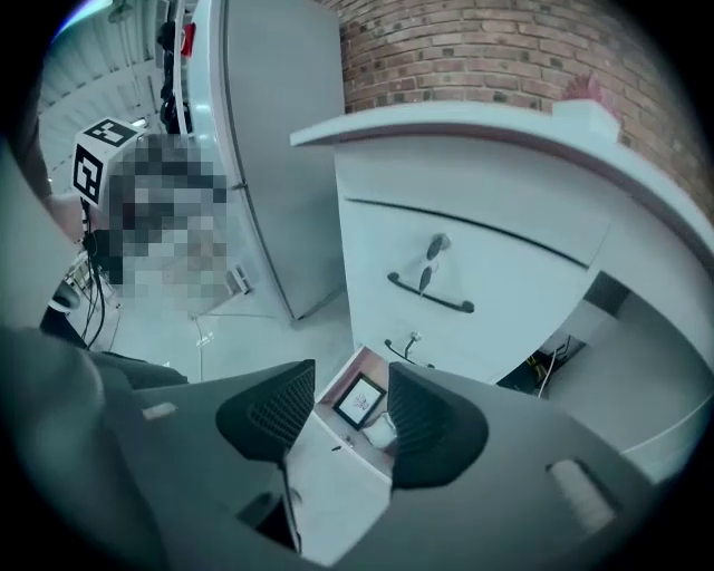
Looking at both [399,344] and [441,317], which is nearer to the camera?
[441,317]

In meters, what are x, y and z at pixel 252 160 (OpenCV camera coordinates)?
(-0.311, -0.376, 0.404)

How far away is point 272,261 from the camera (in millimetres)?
606

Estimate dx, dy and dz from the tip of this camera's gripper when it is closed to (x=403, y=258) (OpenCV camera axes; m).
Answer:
(0.070, -0.085, 0.106)

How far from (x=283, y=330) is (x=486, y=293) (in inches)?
34.54

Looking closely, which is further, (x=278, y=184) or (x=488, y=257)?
(x=278, y=184)

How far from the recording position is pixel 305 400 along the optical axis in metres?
0.084

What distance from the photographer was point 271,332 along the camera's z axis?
0.826m

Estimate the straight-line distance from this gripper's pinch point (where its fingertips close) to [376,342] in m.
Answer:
0.311

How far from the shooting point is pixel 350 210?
22.8cm

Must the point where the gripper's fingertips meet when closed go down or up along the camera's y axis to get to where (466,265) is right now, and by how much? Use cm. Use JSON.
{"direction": "up", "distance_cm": 7.1}

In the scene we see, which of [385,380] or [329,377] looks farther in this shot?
[329,377]

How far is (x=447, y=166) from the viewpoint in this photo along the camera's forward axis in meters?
0.126

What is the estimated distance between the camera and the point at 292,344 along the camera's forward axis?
0.770 meters

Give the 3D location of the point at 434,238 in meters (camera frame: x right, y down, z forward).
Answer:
(0.087, -0.049, 0.171)

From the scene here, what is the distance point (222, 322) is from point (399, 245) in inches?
46.16

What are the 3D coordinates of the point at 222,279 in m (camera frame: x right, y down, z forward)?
(-0.965, -0.024, 1.056)

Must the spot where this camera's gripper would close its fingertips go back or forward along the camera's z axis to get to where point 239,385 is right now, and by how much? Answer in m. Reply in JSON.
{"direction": "back", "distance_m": 0.052}

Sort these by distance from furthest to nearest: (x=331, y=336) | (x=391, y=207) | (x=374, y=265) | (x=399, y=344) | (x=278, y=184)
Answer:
1. (x=331, y=336)
2. (x=278, y=184)
3. (x=399, y=344)
4. (x=374, y=265)
5. (x=391, y=207)

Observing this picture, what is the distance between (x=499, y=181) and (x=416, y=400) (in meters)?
0.173

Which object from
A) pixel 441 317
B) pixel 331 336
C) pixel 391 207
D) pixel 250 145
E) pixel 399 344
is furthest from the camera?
pixel 331 336

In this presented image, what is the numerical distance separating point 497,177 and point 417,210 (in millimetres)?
84

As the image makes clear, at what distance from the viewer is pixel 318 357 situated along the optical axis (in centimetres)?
71.1

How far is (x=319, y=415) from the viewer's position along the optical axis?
1.337ft

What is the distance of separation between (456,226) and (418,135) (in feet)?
0.317

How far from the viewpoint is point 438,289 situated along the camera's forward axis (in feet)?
0.654

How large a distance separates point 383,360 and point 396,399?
1.679 ft
